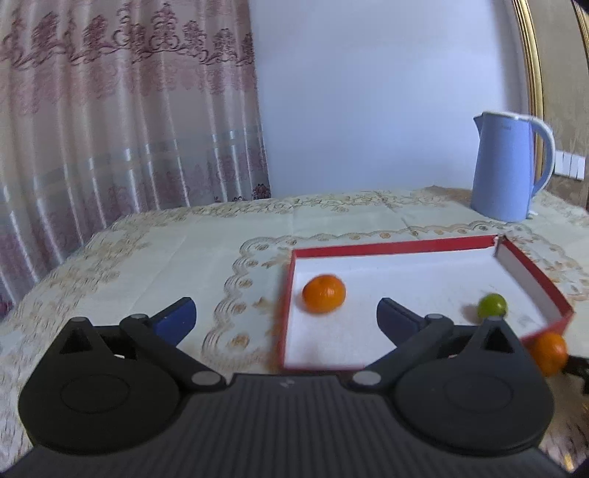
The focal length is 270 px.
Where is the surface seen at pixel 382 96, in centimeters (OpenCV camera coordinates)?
(39.0, -56.5, 98.2)

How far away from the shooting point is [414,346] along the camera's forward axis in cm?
7.2

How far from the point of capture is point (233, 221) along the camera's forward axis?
0.547 metres

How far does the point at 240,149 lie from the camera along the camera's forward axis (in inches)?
48.86

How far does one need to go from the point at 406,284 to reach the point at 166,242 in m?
0.413

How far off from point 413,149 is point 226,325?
3.463ft

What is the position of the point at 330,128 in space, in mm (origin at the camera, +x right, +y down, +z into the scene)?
(189, -464, 1136)

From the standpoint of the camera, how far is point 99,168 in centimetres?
69.1

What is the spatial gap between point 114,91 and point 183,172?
0.397m

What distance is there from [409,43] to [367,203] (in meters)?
0.802

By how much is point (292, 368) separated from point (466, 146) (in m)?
1.137

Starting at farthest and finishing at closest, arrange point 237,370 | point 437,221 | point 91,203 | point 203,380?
point 91,203
point 437,221
point 237,370
point 203,380

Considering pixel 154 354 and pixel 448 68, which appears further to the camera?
pixel 448 68

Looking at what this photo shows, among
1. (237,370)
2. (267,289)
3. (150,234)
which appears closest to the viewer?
(237,370)

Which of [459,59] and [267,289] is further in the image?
[459,59]

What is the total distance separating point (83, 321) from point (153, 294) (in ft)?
0.923

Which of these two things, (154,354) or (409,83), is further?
(409,83)

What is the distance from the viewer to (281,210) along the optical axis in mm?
585

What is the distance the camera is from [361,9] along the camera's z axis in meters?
0.837

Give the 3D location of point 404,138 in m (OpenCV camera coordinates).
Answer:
(0.483, -0.398, 1.021)

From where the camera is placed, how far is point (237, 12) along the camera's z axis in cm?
100.6

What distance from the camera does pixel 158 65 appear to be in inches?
29.07

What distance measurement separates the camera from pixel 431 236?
0.414 m
